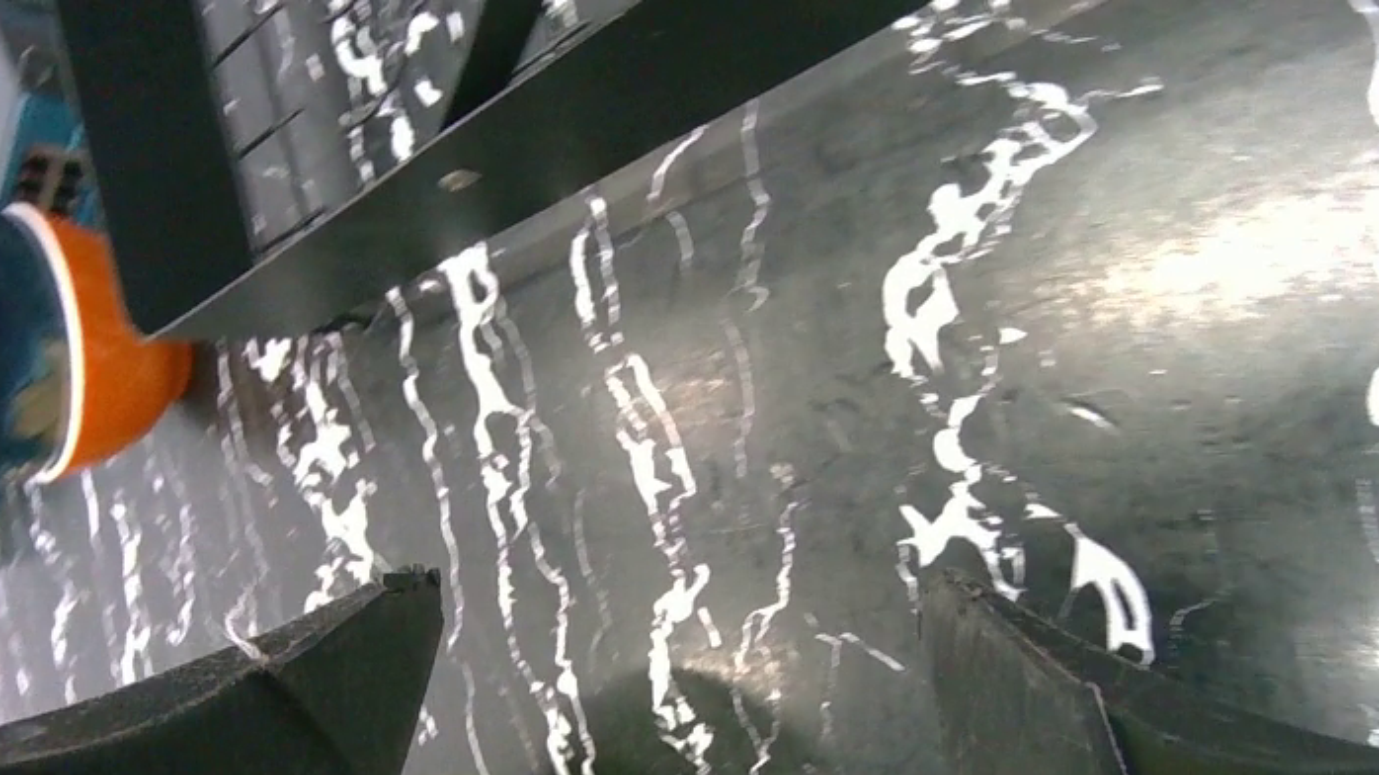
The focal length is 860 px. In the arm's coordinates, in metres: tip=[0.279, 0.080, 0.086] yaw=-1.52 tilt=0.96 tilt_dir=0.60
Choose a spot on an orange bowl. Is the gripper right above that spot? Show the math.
Orange bowl: at (133, 370)
Spot straight below the gripper: (867, 528)
Error right in the image ≈ -0.323 m
Error up in the image ≈ 0.044 m
Image right, in the arm's axes = (cos(yaw), sin(yaw)) = (cos(-1.52), sin(-1.52)) = (0.051, -0.999)
Image up, in the arm's axes = (-sin(yaw), cos(yaw)) = (0.999, 0.051)
Move = error right · image right + error up · image up = -0.323 · (0.051, -0.999) + 0.044 · (0.999, 0.051) = (0.027, 0.325) m
Target = tip + move = (0.279, 0.080) + (0.027, 0.325) = (0.306, 0.405) m
Length of the move = √(0.027² + 0.325²) = 0.326 m
Lined up (within 0.02 m)? 0.326 ≥ 0.02, so no
